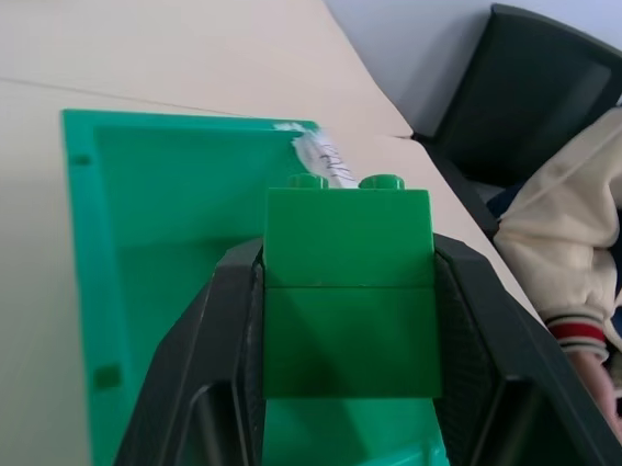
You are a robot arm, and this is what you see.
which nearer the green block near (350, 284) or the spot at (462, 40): green block near (350, 284)
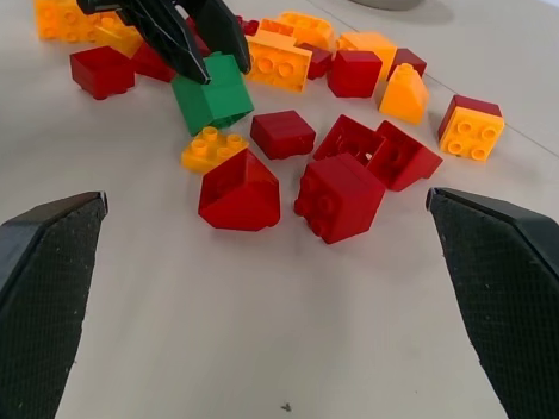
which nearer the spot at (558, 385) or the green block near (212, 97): spot at (558, 385)
